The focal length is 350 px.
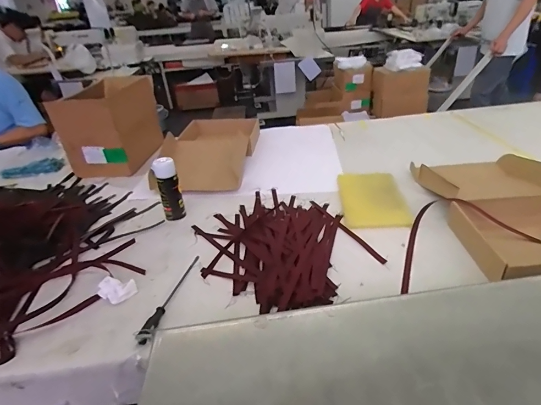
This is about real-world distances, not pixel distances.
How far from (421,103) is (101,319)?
2.60m

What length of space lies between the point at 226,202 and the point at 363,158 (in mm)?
606

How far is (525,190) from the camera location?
100.1cm

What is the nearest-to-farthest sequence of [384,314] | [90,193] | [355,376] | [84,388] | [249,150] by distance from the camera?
[355,376] → [384,314] → [84,388] → [90,193] → [249,150]

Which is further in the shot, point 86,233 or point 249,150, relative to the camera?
point 249,150

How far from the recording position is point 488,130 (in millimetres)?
1428

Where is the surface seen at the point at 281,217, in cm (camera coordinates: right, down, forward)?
(3.5, 4.4, 105.4)

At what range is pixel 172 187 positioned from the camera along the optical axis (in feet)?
3.50

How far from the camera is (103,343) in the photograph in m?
0.73

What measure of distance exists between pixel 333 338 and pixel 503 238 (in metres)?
0.60

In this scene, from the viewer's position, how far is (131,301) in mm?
829

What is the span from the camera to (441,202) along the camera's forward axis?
3.256 ft

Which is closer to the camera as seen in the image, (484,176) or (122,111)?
(484,176)

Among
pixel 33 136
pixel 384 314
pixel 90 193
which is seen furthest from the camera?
pixel 33 136

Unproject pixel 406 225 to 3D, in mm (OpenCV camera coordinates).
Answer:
(406, 70, 1028)

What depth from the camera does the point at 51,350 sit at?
0.73 meters

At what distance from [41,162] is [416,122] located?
1.70 m

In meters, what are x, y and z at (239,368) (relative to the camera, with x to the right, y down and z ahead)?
(-0.048, 0.260, 0.547)

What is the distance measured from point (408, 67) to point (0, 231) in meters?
2.52

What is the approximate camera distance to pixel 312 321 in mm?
613

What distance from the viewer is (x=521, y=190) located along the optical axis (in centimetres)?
100.1

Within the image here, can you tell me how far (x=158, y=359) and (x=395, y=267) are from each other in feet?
1.86

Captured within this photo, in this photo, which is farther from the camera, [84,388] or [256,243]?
[256,243]
